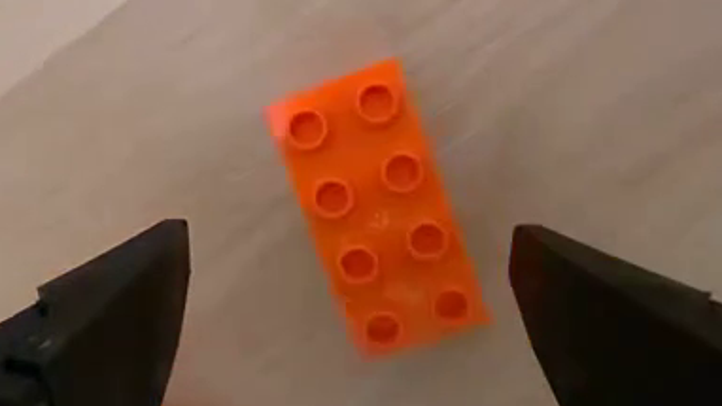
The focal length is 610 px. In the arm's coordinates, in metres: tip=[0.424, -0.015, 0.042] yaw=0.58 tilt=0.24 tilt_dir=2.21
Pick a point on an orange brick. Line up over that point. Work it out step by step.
Orange brick: at (377, 206)
Where the gripper would land: (338, 221)
Gap right in the image ≈ 0.009 m
Gap up in the image ≈ 0.004 m
Image right, in the arm's axes = (cos(yaw), sin(yaw)) = (cos(0.58), sin(0.58)) = (0.836, 0.548)
Image up, in the arm's axes = (-sin(yaw), cos(yaw)) = (-0.548, 0.836)
Move = gap right · image right + gap up · image up = 0.009 · (0.836, 0.548) + 0.004 · (-0.548, 0.836) = (0.005, 0.008) m
Target = tip + move = (0.424, -0.015) + (0.005, 0.008) = (0.429, -0.007) m
Length of the move = √(0.005² + 0.008²) = 0.009 m
Lined up before moving (within 0.02 m)? 0.009 < 0.02, so yes
